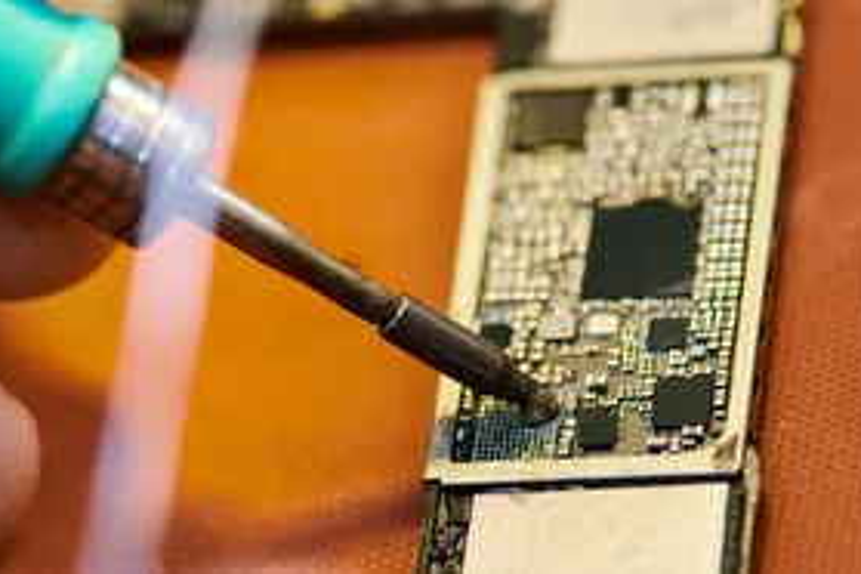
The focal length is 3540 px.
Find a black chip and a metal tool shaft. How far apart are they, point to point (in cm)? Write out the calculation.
Black chip: at (643, 251), depth: about 24.1 cm
Metal tool shaft: at (171, 186), depth: about 22.2 cm
Gap across the image: about 3.2 cm
Depth gap = 24.1 - 22.2 = 1.9 cm
Straight-line distance = sqrt(gap across the image^2 + depth gap^2) = sqrt(3.2^2 + 1.9^2) = 3.7 cm
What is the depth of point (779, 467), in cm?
22.9
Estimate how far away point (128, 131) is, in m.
0.218
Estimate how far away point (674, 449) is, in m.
0.229
